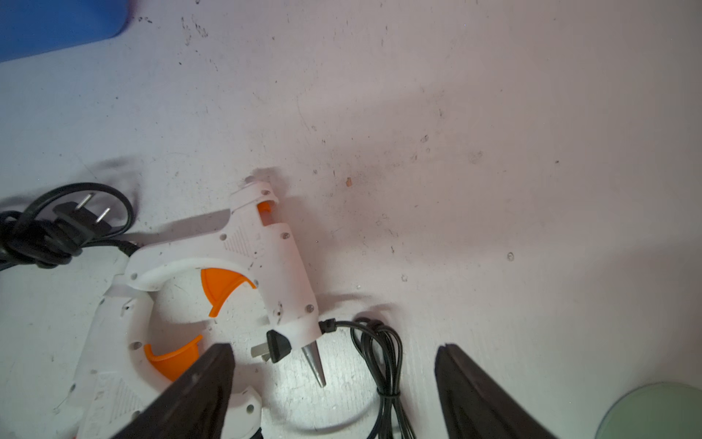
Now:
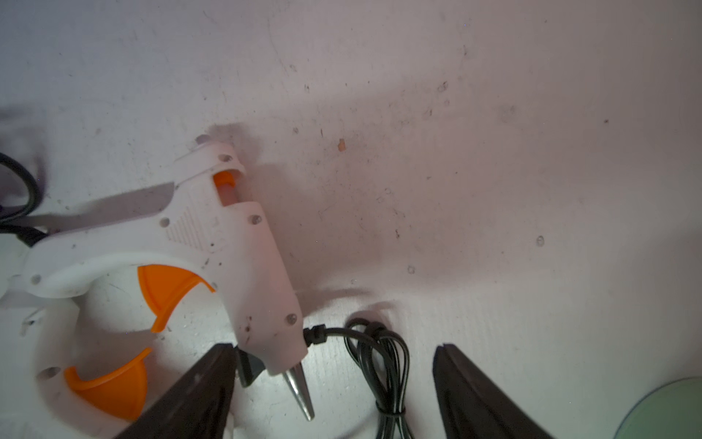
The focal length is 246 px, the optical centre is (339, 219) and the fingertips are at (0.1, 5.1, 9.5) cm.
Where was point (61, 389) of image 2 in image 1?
[142, 358]
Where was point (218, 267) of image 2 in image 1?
[259, 269]
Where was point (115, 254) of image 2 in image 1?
[188, 259]
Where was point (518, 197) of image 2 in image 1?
[489, 221]
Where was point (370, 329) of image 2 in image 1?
[371, 324]
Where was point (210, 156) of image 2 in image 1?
[255, 191]
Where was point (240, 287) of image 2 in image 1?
[274, 283]
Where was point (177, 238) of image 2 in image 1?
[231, 248]
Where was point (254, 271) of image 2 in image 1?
[284, 272]
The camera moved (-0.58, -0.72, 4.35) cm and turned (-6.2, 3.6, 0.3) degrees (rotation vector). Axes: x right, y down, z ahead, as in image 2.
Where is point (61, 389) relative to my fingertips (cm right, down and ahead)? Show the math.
Match in image 1: (142, 358)
Lens distortion: small
With the camera's turn undone = (142, 358) rotated by (6.2, -3.6, -0.3) degrees = (128, 332)
Shift in x = 128 − 61 = 67 px
Pixels from centre = 128 − 339 = -211 px
Depth = (focal length × move right − pixels from centre × move ahead) ÷ shift = (246 × (-0.58) − (-211) × 4.35) ÷ 67 = (-142.68 − (-917.85)) ÷ 67 = 775.17 ÷ 67 = 11.6 cm
Right of the camera ≈ -13.1 cm
Down from the camera ≈ 7.5 cm
Offset = (right, down, depth) − fingertips = (-13.1, 7.5, 11.6) − (0.1, 5.1, 9.5) = (-13.2, 2.4, 2.1) cm
Between the fingers? no
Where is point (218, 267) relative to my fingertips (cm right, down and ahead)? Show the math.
Match in image 1: (259, 269)
Lens distortion: small
With the camera's turn undone = (259, 269) rotated by (6.2, -3.6, -0.3) degrees = (243, 243)
Shift in x = 243 − 218 = 25 px
Pixels from centre = 243 − 339 = -96 px
Depth = (focal length × move right − pixels from centre × move ahead) ÷ shift = (246 × (-0.58) − (-96) × 4.35) ÷ 25 = (-142.68 − (-417.6)) ÷ 25 = 274.92 ÷ 25 = 11.0 cm
Right of the camera = (x − centre x) × depth ÷ focal length = (218 − 339) × 11.0 ÷ 246 = -5.4 cm
Down from the camera = (y − centre y) × depth ÷ focal length = (267 − 219) × 11.0 ÷ 246 = 2.1 cm
Offset = (right, down, depth) − fingertips = (-5.4, 2.1, 11.0) − (0.1, 5.1, 9.5) = (-5.5, -3.0, 1.5) cm
Between the fingers? no
